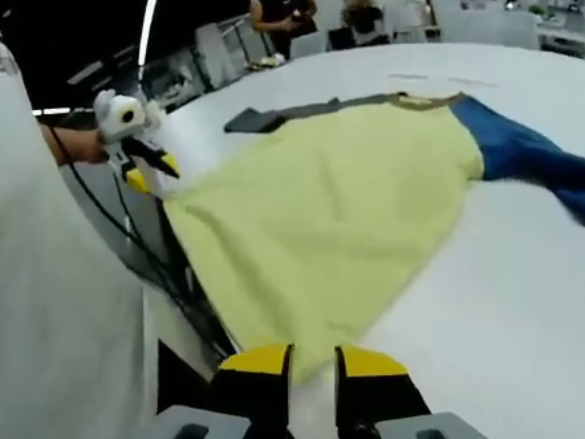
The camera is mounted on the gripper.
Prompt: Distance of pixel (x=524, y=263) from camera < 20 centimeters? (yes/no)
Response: yes

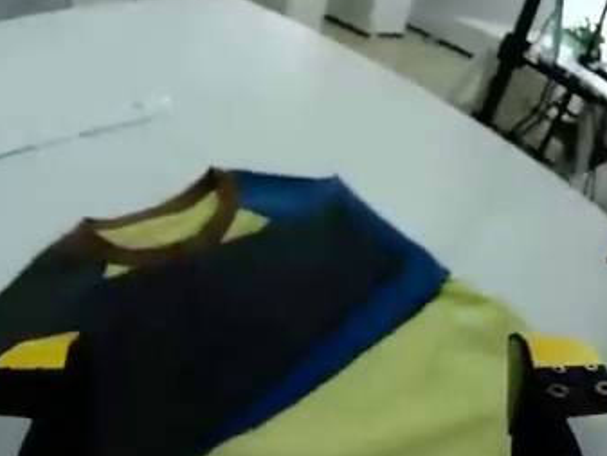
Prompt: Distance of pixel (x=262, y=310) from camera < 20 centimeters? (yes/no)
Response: no

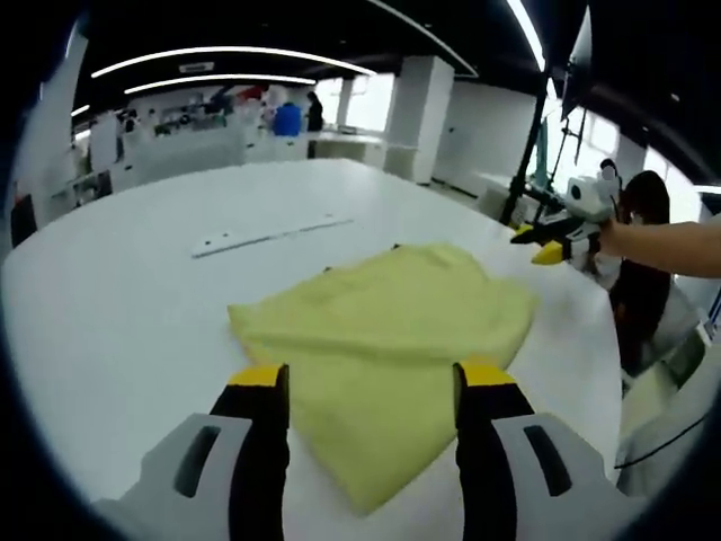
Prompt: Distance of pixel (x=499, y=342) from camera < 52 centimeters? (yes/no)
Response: yes

